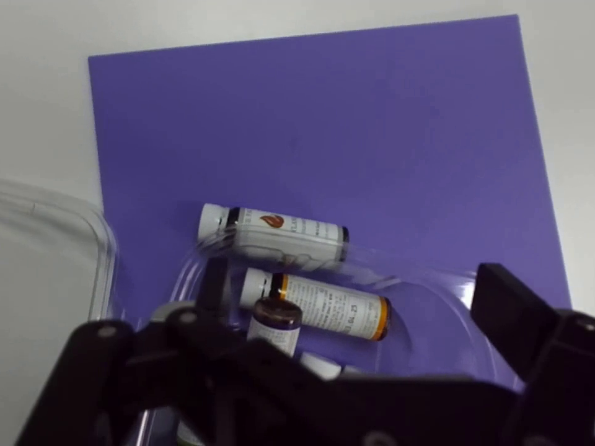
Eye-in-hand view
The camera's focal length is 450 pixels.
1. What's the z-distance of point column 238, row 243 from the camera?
23.2 cm or so.
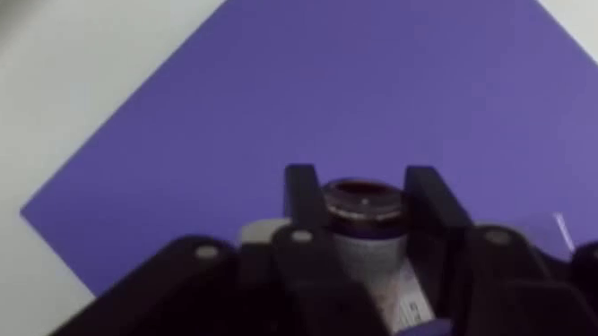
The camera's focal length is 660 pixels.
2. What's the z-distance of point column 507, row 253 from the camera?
12.7 cm or so.
